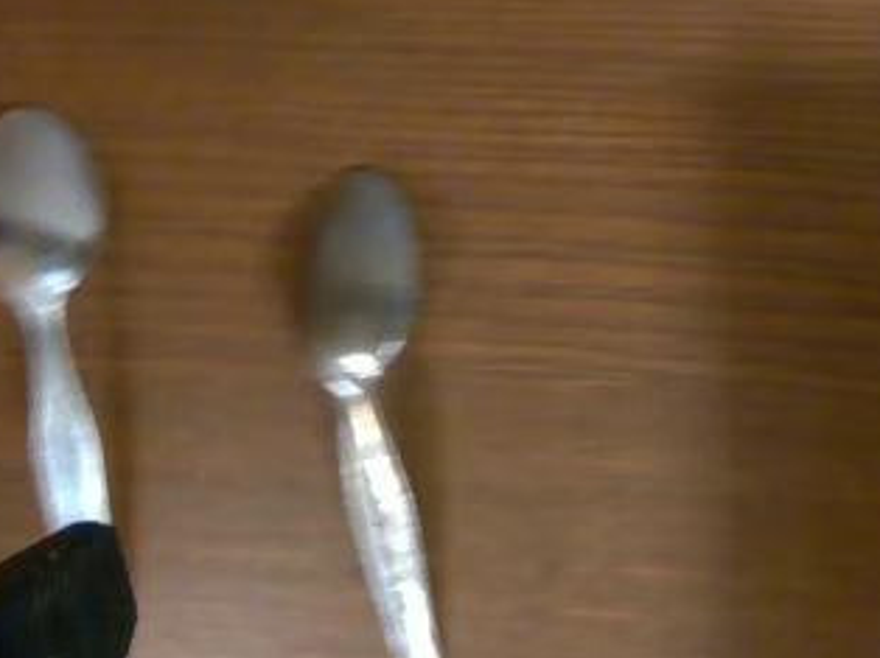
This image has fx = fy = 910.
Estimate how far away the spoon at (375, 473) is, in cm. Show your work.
True size ≈ 11.2 cm
Endpoints: (355, 169), (387, 644)
Apparent size = sqrt((387 - 355)^2 + (644 - 169)^2) = 476 px
Distance = focal length * true size / apparent size = 910 * 11.2 / 476 = 21.4 cm
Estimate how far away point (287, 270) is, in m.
0.201
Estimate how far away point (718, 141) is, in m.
0.189
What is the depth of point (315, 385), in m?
0.205
